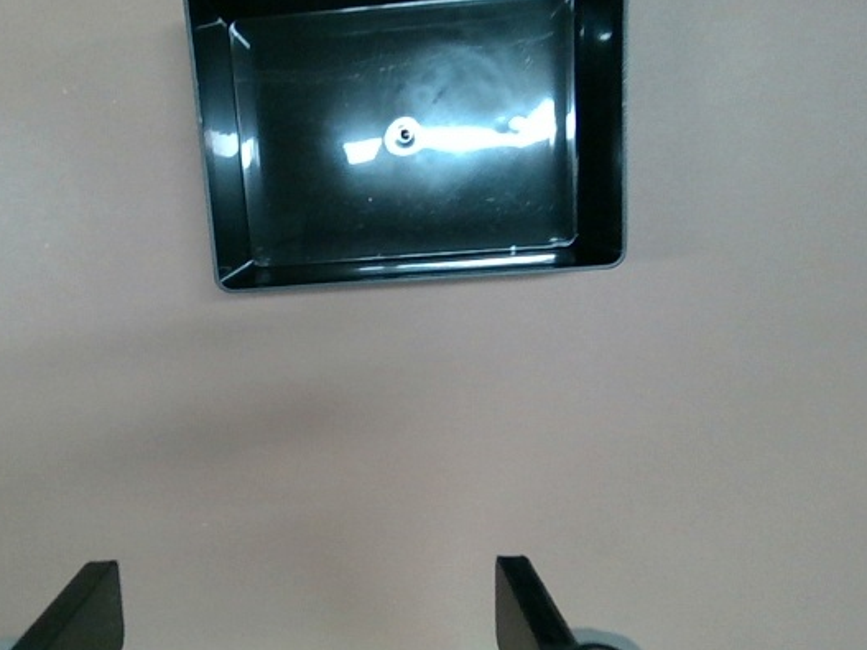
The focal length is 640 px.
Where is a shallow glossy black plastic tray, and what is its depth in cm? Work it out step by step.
Location: (410, 106)
Edges: (201, 125), (623, 99)
Apparent size = sqrt((623 - 201)^2 + (125 - 99)^2) = 423 px
Physical size: about 33.9 cm
Distance from the camera = focal length * physical size / apparent size = 640 * 33.9 / 423 = 51.3 cm
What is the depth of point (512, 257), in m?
0.582
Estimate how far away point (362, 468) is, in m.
0.643
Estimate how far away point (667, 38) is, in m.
0.537
